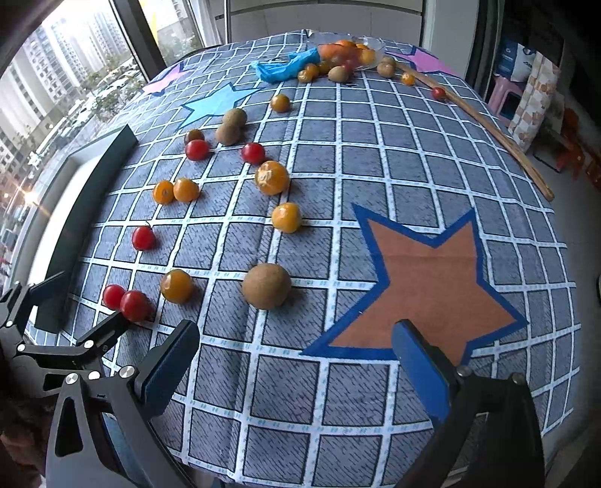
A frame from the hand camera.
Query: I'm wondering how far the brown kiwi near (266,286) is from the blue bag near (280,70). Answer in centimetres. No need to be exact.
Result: 30cm
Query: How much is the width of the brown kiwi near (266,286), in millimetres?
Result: 26mm
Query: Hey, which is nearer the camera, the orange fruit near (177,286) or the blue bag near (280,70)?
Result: the orange fruit
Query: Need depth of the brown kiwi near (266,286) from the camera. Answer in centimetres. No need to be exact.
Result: 12cm
